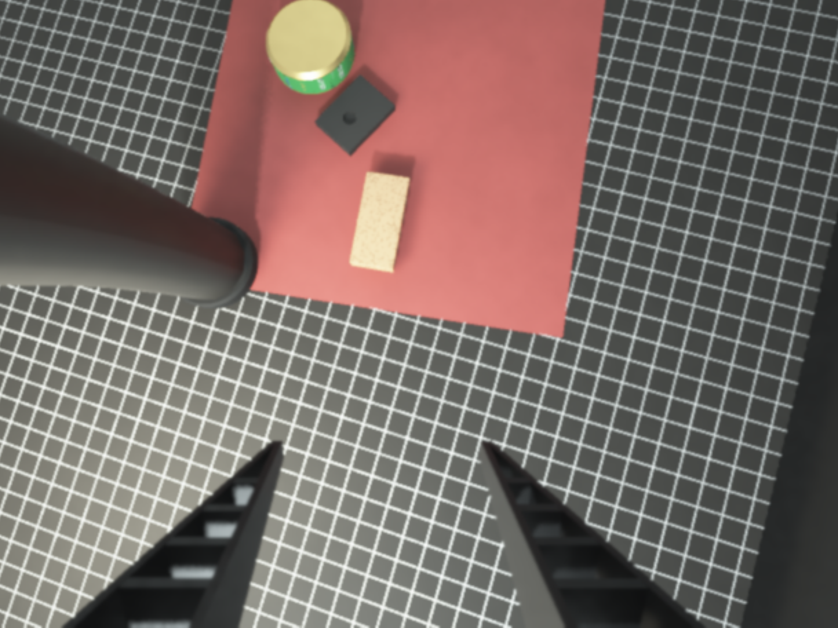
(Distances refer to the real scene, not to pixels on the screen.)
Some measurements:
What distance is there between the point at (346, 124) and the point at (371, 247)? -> 13.0 cm
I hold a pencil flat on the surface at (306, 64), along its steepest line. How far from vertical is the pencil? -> 90°
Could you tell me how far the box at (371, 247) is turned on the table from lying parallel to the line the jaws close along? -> 79°
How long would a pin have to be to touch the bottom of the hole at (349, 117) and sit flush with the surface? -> 0.5 cm
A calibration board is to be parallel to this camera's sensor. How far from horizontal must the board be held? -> 4°
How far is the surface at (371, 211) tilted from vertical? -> 90°
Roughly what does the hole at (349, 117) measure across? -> 1.4 cm
